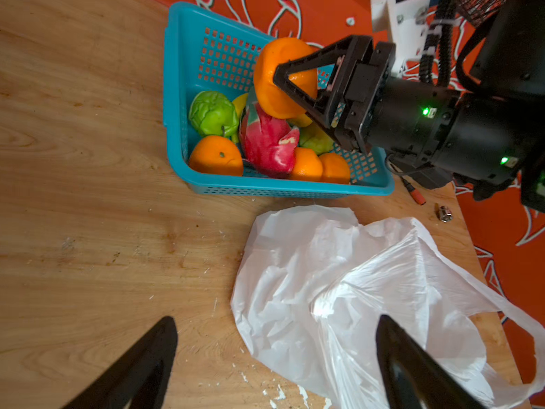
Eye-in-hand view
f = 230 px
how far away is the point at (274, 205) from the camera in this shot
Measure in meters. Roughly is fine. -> about 0.39 m
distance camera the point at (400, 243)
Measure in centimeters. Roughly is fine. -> about 24 cm
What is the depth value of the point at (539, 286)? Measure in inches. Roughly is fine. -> about 23 in
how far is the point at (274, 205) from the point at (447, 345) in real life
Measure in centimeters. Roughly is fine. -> about 29 cm
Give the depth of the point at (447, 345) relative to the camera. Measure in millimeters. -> about 294 mm
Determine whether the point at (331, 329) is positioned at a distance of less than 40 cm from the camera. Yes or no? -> yes
